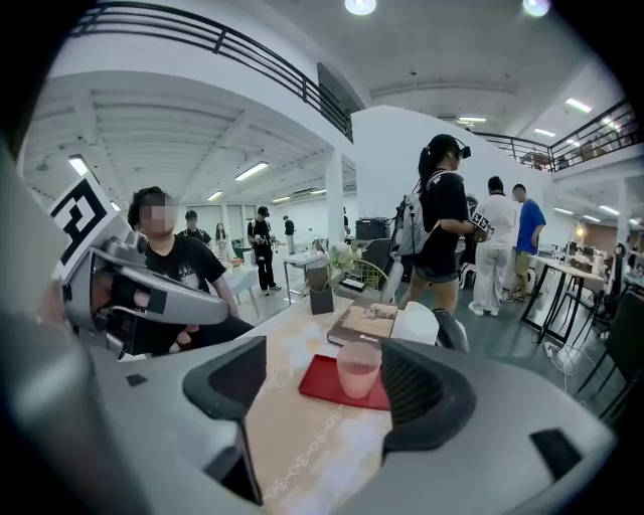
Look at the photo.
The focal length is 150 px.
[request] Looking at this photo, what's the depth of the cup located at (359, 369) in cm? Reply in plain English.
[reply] Looking through the camera, the cup located at (359, 369) is about 22 centimeters away.
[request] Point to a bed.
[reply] I don't see the bed anywhere in the frame.
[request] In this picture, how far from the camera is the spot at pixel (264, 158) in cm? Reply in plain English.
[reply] The camera is separated from the spot at pixel (264, 158) by 272 centimeters.
